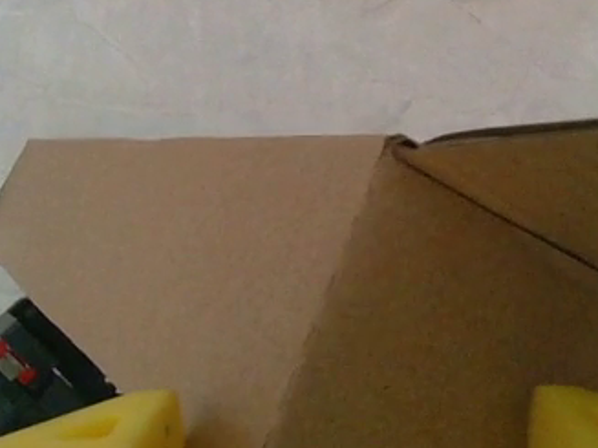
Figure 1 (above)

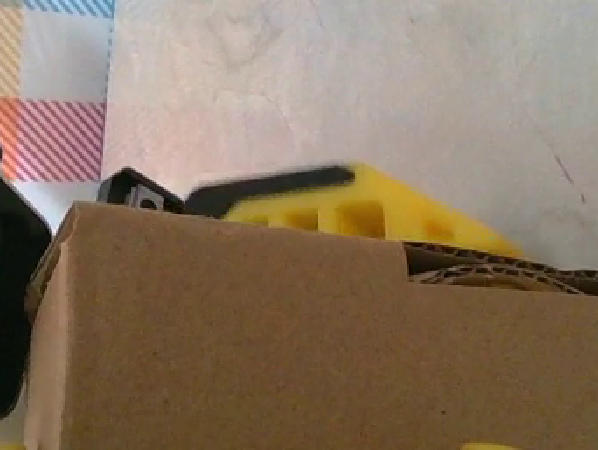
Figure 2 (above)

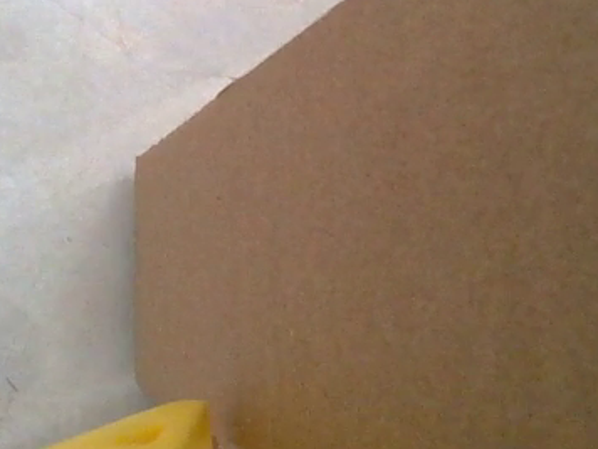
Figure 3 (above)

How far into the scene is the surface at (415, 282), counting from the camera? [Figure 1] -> 86 millimeters
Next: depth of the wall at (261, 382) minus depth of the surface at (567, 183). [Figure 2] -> -116 millimeters
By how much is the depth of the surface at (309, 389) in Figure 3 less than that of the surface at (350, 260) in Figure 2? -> 31 millimeters
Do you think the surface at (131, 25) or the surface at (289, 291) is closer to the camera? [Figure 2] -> The surface at (289, 291)
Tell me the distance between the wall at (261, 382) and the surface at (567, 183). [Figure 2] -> 147 millimeters
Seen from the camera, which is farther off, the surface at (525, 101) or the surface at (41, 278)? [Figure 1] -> The surface at (525, 101)
